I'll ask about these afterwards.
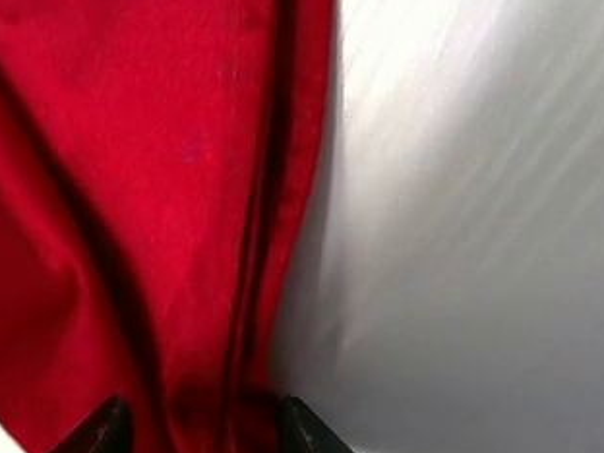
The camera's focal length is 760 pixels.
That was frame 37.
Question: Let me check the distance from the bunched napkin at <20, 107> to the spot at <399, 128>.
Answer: ~0.092 m.

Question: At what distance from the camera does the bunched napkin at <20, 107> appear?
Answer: ~0.165 m.

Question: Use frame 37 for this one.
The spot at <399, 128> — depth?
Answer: ~0.115 m.

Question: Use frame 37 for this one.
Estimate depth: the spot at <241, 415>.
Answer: ~0.153 m.

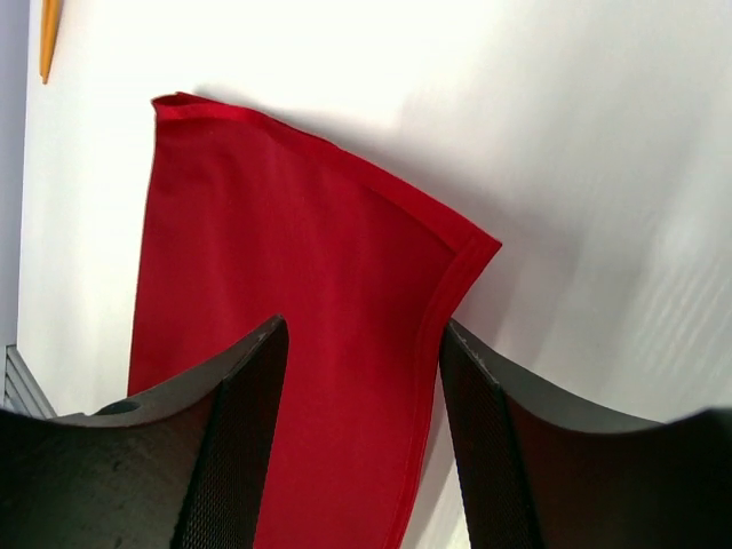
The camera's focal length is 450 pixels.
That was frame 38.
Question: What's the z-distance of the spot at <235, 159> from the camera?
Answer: ~0.246 m.

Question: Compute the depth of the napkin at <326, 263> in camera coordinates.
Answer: ~0.203 m.

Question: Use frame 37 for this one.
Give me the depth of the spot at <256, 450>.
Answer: ~0.156 m.

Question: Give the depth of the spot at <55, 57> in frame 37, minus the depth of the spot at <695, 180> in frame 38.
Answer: 0.023 m.

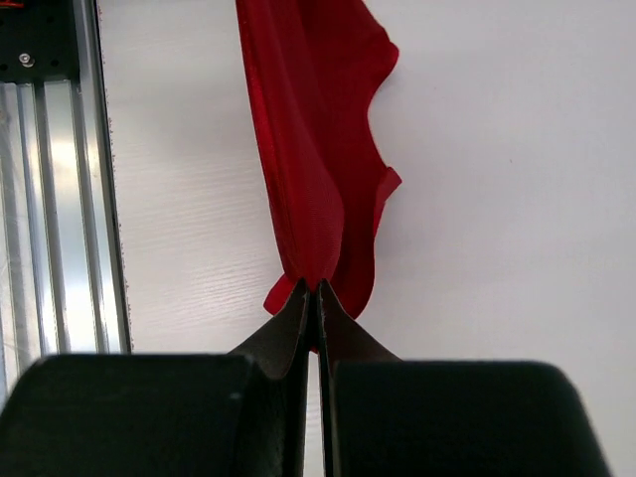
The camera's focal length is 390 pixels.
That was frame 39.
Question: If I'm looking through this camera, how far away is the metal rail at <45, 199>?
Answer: ~0.320 m.

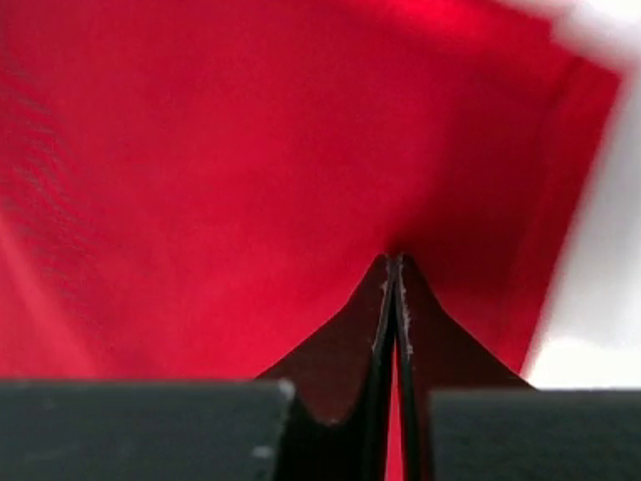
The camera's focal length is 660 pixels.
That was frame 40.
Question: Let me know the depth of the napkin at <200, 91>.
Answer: ~0.166 m.

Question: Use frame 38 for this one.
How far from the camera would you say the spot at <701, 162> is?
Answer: ~0.127 m.

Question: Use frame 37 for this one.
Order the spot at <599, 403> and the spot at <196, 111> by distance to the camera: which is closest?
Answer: The spot at <599, 403>.

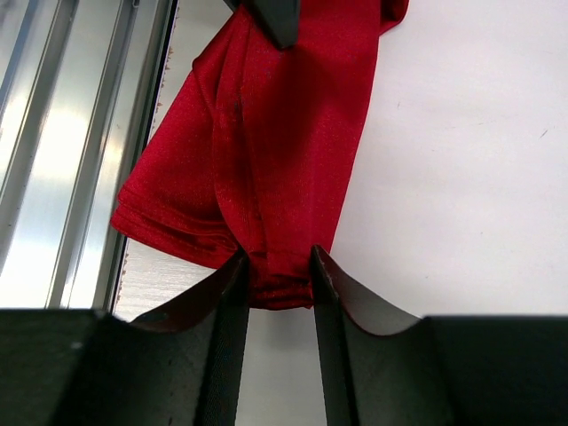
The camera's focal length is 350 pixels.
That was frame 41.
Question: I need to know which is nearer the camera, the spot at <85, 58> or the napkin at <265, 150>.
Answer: The napkin at <265, 150>.

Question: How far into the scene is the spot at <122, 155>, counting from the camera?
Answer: ~0.168 m.

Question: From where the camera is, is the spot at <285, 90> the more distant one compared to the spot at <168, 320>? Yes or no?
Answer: Yes.

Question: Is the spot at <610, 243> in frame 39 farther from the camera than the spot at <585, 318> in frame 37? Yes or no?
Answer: Yes.

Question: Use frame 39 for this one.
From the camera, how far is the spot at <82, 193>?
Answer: ~0.325 m.

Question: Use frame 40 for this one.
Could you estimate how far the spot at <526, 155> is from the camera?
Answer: ~0.128 m.

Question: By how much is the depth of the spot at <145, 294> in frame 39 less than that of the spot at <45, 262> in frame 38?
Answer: 0.161 m.

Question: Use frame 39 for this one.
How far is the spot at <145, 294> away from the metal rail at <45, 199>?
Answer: ~0.116 m.

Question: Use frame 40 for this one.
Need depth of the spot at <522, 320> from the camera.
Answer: ~0.145 m.

